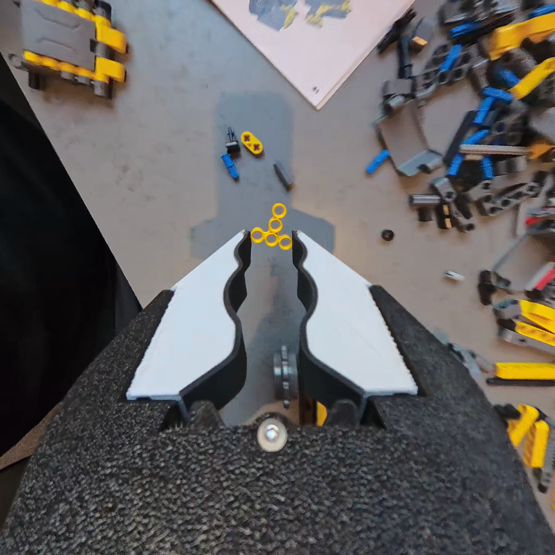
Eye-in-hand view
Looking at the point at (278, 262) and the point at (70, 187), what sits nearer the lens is the point at (278, 262).
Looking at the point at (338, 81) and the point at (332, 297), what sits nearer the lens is the point at (332, 297).
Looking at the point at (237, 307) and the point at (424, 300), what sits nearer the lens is the point at (237, 307).
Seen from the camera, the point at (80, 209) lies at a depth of 24.4cm.
